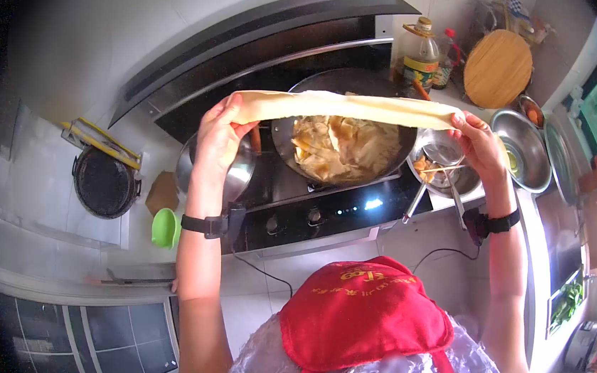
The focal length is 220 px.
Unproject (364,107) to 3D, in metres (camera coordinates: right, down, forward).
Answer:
(0.098, -0.119, 0.304)

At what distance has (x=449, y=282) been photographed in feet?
4.53

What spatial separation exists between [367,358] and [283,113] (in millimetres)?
334

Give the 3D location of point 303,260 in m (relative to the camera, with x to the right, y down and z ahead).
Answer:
(0.027, 0.492, 1.399)

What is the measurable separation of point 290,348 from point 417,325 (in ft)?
0.48

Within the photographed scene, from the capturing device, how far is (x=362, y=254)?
1.31 meters

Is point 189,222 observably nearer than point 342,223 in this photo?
Yes

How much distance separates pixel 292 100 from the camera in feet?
1.03

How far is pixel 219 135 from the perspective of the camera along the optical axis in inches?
12.10

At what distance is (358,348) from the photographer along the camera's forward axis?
168 mm

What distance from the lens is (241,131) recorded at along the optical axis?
1.151 ft

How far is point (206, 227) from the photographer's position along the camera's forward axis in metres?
0.32

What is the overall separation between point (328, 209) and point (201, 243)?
0.44m

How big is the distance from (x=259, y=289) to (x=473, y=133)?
56.95 inches

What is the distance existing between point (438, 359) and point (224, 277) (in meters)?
1.35

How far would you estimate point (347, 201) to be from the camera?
0.67 meters

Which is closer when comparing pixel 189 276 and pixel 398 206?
pixel 189 276

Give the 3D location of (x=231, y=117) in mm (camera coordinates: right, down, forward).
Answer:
(-106, -108, 321)

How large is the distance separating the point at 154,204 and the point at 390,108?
1016 mm

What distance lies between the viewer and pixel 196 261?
30.3 cm
